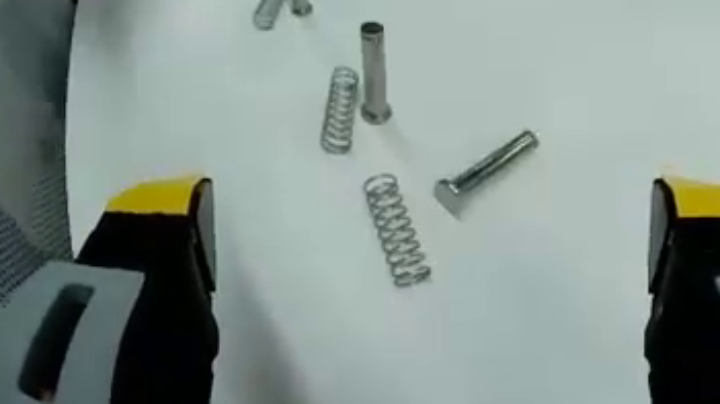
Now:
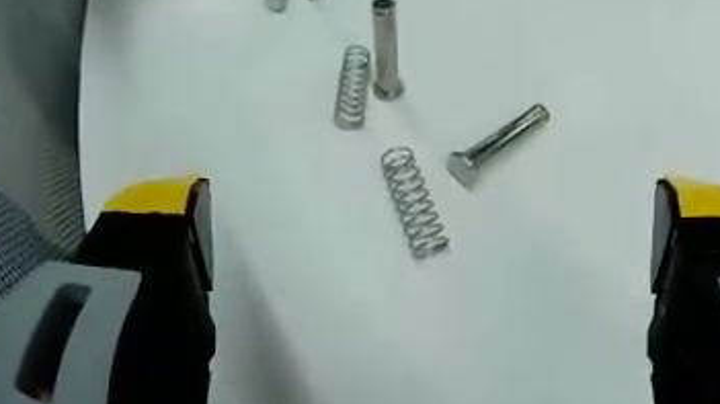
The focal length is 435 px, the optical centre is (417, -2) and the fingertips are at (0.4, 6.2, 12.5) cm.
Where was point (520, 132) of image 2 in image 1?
[508, 159]
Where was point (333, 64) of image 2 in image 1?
[320, 86]
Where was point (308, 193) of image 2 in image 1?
[294, 217]
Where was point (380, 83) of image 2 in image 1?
[368, 106]
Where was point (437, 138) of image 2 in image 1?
[425, 164]
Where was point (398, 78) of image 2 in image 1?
[386, 103]
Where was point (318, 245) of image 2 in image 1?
[303, 269]
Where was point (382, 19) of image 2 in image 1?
[370, 44]
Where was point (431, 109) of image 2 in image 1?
[419, 133]
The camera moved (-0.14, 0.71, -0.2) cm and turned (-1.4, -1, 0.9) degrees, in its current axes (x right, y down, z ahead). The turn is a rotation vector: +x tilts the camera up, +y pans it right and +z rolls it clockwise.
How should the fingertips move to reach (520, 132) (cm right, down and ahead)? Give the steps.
In image 1: (508, 159)
Lens distortion: too large to triangulate
Estimated depth ~ 20.4 cm
Right of the camera ~ 5.1 cm
Down from the camera ~ 6.7 cm
Offset = (right, down, depth) - fingertips = (5.1, 6.7, 20.4) - (0.4, 6.2, 12.5) = (4.7, 0.5, 7.9) cm
If I closed now, would that point be between the fingertips? no
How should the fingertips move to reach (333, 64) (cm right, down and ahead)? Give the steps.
In image 1: (320, 86)
Lens distortion: too large to triangulate
Estimated depth ~ 25.6 cm
Right of the camera ~ -5.1 cm
Down from the camera ~ 4.0 cm
Offset = (right, down, depth) - fingertips = (-5.1, 4.0, 25.6) - (0.4, 6.2, 12.5) = (-5.5, -2.2, 13.1) cm
If I closed now, would that point be between the fingertips? no
